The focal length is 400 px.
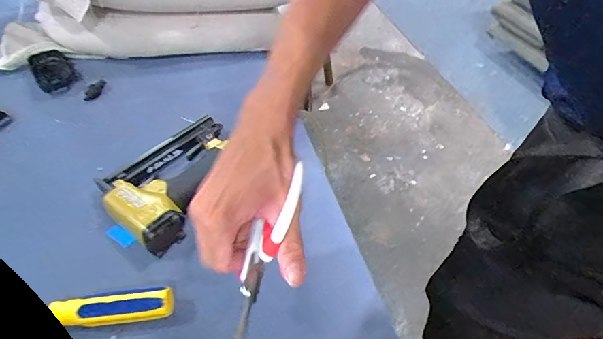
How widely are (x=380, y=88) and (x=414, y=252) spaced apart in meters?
0.97

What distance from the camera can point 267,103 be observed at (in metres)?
0.33

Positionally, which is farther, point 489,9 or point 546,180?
point 489,9

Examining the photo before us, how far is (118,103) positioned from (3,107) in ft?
0.57

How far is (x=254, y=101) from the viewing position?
0.34 m

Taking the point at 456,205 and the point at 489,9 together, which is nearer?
the point at 456,205

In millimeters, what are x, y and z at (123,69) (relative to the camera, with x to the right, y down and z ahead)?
(-320, -180, 714)

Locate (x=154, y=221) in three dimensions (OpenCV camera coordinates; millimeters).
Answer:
(-159, 56, 428)

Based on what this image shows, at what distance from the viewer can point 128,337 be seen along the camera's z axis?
1.254 feet

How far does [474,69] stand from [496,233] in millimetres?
1996

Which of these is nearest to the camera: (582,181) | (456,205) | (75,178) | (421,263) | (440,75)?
(582,181)

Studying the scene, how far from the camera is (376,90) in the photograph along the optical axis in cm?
201.6

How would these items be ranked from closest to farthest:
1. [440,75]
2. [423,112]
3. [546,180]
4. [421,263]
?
[546,180] < [421,263] < [423,112] < [440,75]

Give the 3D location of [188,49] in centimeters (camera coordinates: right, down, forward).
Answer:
(-21.0, -22.3, 73.8)

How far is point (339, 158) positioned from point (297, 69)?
1.33 metres

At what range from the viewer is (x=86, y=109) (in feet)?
2.12

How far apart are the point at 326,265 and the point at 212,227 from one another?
0.19 m

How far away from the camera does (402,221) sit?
1451 millimetres

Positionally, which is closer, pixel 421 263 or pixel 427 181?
pixel 421 263

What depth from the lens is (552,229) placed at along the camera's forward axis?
0.36 m

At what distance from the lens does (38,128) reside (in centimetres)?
62.1

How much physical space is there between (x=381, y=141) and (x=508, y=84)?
79.2 cm

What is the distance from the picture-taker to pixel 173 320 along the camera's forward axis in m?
0.40
